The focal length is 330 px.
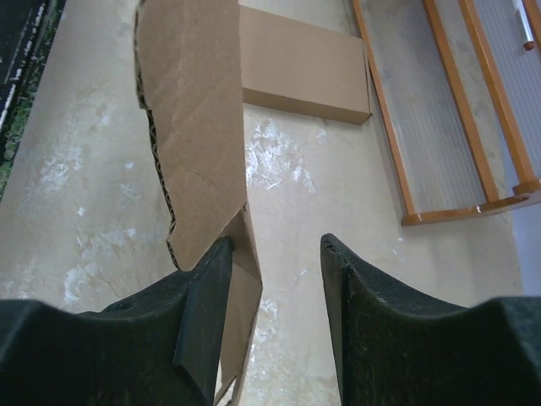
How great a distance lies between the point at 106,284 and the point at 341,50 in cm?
43.5

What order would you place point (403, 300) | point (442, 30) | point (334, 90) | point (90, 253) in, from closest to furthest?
point (403, 300) < point (90, 253) < point (334, 90) < point (442, 30)

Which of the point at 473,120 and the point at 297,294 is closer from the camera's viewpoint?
the point at 297,294

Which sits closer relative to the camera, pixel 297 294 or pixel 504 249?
pixel 297 294

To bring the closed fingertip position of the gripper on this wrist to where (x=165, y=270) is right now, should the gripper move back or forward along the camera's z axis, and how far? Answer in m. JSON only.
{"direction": "forward", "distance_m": 0.206}

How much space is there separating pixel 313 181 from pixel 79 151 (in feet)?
0.917

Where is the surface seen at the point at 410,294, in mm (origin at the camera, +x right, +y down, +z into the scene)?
(33, 21, 81)

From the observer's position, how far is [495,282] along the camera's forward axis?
502 mm

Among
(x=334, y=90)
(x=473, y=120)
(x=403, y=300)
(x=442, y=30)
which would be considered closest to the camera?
(x=403, y=300)

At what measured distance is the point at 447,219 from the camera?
0.474 m

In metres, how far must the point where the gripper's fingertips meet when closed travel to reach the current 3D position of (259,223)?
0.255

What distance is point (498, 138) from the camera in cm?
59.0

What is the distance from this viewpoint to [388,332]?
60mm

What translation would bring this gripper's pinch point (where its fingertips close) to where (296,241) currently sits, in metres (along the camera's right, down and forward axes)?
(0.026, 0.026, 0.264)

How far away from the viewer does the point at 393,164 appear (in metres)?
0.499

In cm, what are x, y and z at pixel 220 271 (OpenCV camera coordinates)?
(-2.0, 2.3, 12.1)

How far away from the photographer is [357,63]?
0.486 meters

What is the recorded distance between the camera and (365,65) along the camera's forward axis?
0.489 m

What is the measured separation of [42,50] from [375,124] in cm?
44.4

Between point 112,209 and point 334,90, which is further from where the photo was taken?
point 334,90

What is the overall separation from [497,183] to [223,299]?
1.952 ft

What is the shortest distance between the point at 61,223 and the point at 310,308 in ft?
0.942

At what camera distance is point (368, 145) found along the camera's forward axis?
493 millimetres

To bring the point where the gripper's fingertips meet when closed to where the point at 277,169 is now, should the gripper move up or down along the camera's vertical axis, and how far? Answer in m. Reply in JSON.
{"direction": "up", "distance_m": 0.065}

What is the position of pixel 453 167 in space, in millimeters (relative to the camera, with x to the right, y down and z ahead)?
(288, -66, 535)

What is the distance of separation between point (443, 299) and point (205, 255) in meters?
0.446

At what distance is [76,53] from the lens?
38.8 centimetres
